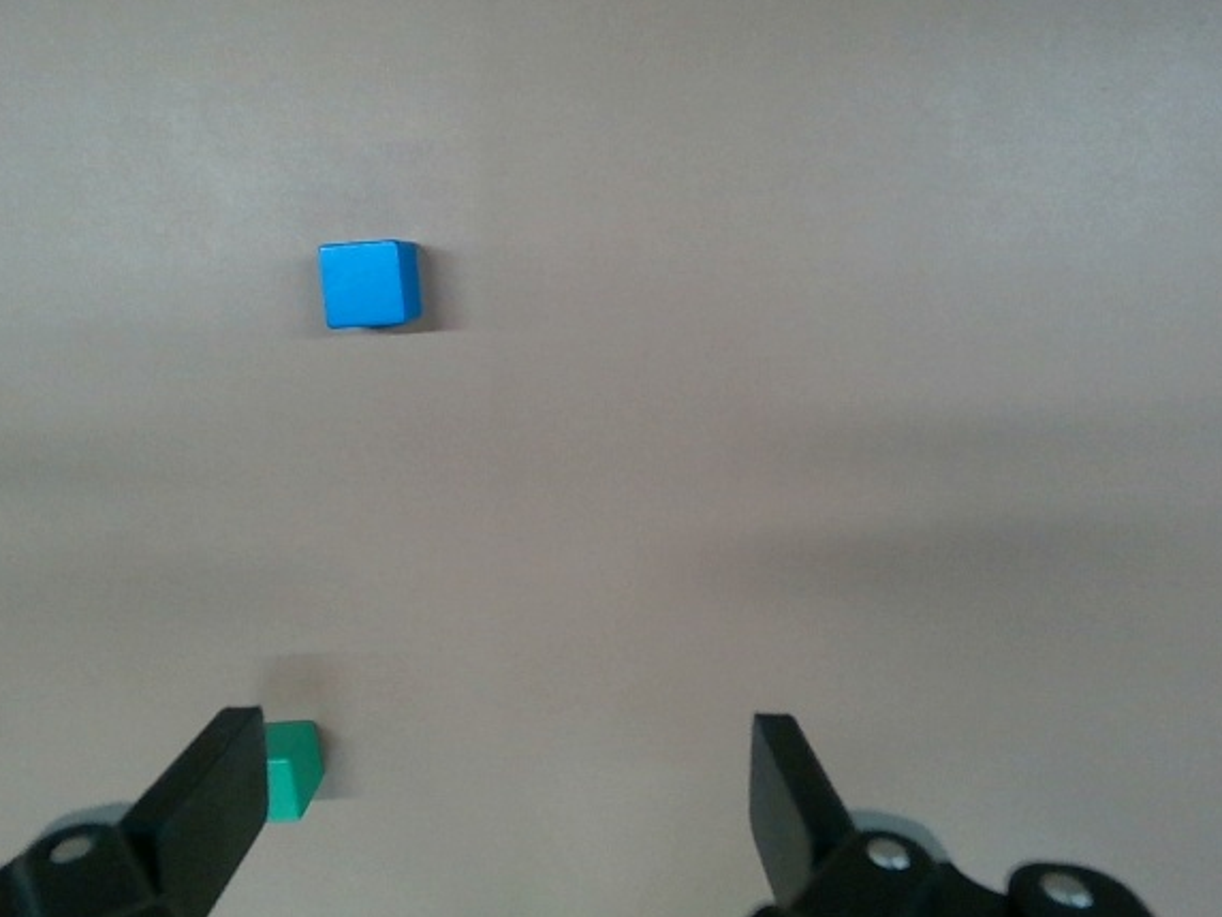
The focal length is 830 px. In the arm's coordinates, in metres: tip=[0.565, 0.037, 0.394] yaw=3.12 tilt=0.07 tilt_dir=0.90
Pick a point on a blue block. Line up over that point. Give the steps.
Blue block: pixel (370, 283)
Where the gripper would land: (574, 421)
Offset right in the picture ≈ -0.118 m
Offset up in the picture ≈ 0.091 m
Picture right, in the arm's axes = (cos(yaw), sin(yaw)) = (cos(3.12), sin(3.12)) = (-1.000, 0.022)
Picture up, in the arm's axes = (-sin(yaw), cos(yaw)) = (-0.022, -1.000)
Move = offset right × picture right + offset up × picture up = -0.118 × (-1.000, 0.022) + 0.091 × (-0.022, -1.000) = (0.116, -0.094) m
Goal = tip + move = (0.565, 0.037) + (0.116, -0.094) = (0.681, -0.057) m
Length of the move = √(0.116² + (-0.094)²) = 0.149 m
Lined up before the move (within 0.02 m)? 0.149 ≥ 0.02, so no
